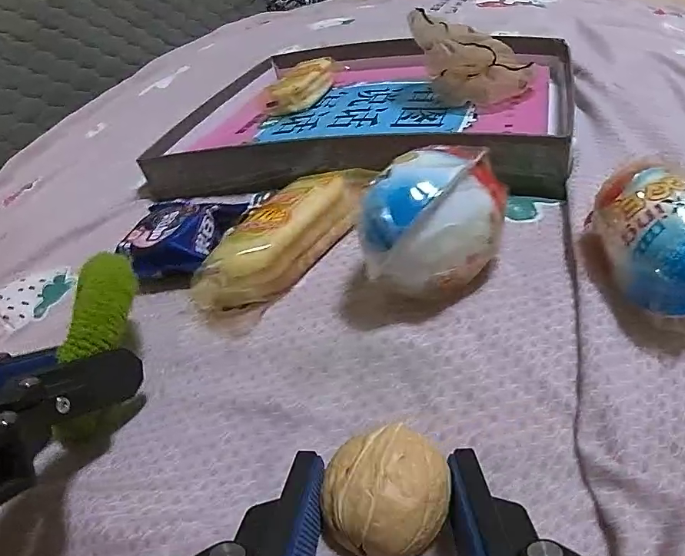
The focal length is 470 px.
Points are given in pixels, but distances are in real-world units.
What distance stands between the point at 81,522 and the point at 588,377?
6.85 inches

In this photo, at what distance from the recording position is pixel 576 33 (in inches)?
17.17

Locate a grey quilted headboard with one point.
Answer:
[31, 6]

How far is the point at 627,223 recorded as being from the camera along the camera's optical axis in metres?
0.139

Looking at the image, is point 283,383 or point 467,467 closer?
point 467,467

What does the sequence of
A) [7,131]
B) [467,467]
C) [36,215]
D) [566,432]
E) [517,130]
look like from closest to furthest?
1. [467,467]
2. [566,432]
3. [517,130]
4. [36,215]
5. [7,131]

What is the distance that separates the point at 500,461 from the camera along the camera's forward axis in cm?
11.9

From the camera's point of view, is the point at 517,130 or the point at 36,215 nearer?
the point at 517,130

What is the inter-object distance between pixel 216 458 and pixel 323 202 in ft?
0.390

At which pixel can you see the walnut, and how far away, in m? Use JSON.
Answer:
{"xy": [384, 493], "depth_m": 0.095}

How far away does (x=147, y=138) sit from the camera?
456mm

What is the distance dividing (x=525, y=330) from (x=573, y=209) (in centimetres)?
8.5

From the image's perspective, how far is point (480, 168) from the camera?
0.162m

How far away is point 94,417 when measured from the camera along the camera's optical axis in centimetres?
15.0

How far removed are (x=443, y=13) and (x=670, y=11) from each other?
41.2 centimetres

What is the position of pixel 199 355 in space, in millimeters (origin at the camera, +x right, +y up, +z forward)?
(-58, -30, 182)

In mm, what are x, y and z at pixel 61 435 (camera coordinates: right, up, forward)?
(-109, -55, 150)

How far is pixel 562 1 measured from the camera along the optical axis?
628mm

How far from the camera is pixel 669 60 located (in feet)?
1.173
